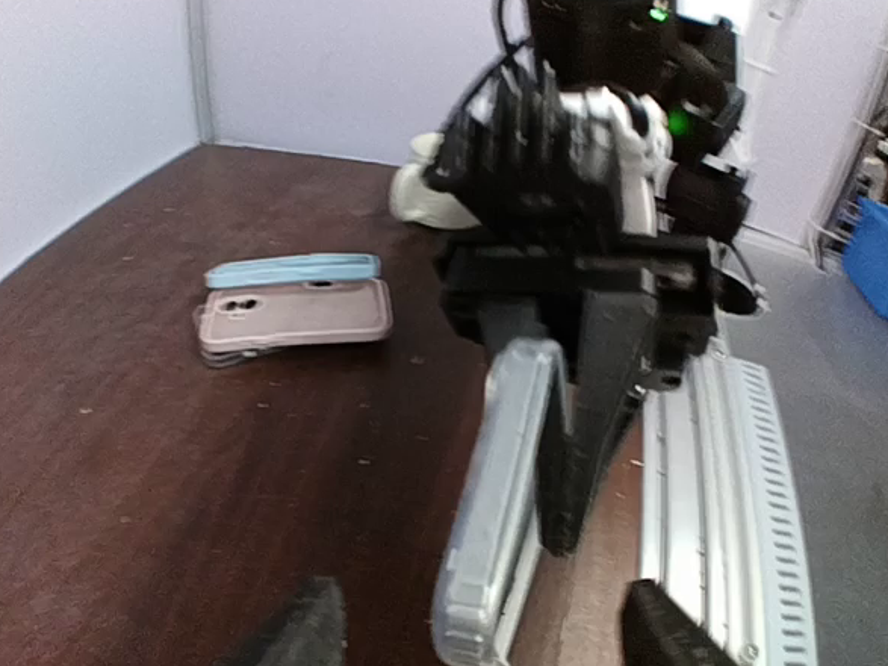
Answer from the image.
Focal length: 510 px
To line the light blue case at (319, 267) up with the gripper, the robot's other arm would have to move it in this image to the right.
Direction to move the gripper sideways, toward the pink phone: left.
